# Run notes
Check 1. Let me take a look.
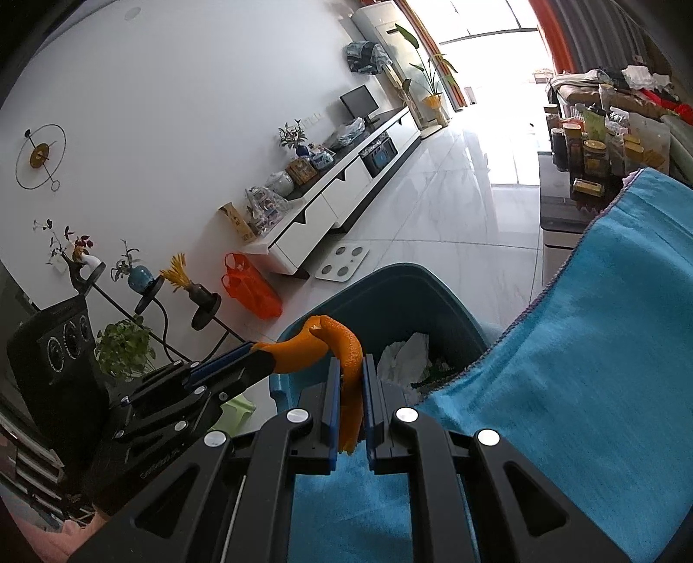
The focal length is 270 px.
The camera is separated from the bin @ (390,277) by 281 mm.
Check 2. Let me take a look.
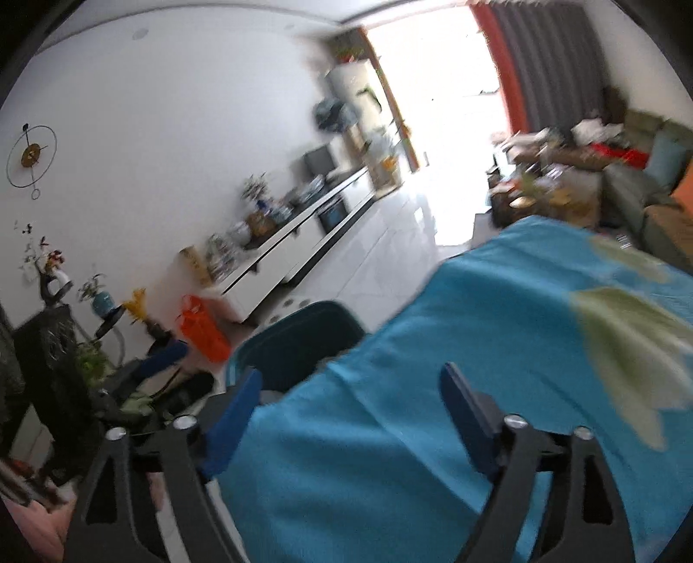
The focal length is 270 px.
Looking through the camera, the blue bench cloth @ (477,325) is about 202 mm away.
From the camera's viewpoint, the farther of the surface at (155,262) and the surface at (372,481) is the surface at (155,262).
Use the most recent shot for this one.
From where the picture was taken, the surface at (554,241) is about 240 mm away.
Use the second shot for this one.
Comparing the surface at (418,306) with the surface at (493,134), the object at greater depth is the surface at (493,134).
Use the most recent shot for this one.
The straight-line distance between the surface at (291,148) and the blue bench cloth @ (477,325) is 2570 mm.
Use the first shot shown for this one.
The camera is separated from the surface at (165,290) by 1273 mm.
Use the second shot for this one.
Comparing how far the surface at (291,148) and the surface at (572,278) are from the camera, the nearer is the surface at (572,278).
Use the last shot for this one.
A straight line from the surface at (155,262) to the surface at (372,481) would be 1749 mm long.
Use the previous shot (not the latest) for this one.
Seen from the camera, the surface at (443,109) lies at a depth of 2307 mm.
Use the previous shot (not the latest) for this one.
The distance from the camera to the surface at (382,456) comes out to 65 mm.
